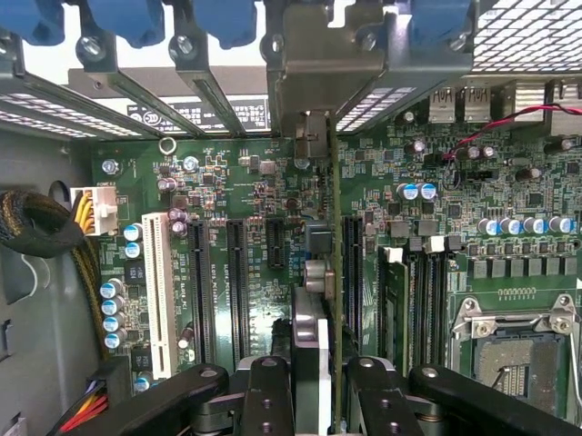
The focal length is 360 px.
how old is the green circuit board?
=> Can't tell from a photo.
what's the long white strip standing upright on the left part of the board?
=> It's a white expansion slot, looks like PCI.
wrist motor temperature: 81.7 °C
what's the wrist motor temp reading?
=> The wrist motor reads 81.7 °C.
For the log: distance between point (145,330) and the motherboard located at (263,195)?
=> 0.098 metres
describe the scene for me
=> Looking into an open metal computer case with a green motherboard inside. A card stands on edge near the middle, with expansion slots to its left and a CPU socket at the lower right. Black gripper fingers reach in from the bottom edge.
